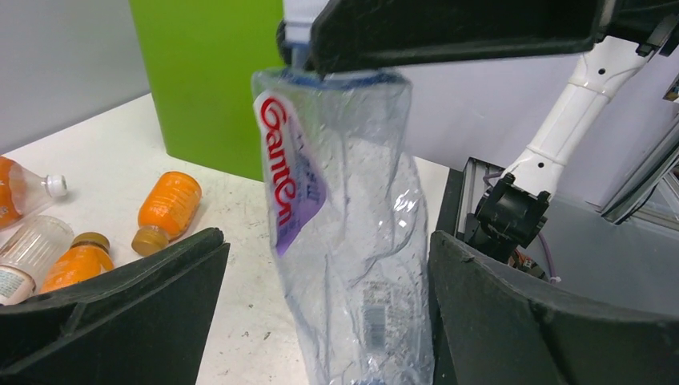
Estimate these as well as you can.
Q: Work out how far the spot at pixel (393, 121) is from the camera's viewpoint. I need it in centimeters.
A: 11.0cm
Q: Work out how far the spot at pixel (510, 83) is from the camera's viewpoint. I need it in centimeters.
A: 68.0cm
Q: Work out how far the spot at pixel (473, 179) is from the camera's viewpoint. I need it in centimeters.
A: 73.5cm
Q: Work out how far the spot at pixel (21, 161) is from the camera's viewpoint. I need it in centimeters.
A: 55.4cm
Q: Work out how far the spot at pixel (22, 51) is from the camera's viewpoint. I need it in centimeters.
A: 54.8cm
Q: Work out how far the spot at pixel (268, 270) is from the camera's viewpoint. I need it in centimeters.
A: 47.1cm
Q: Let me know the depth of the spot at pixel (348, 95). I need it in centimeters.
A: 10.4cm
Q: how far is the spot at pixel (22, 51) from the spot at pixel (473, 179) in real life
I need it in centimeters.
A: 83.8cm
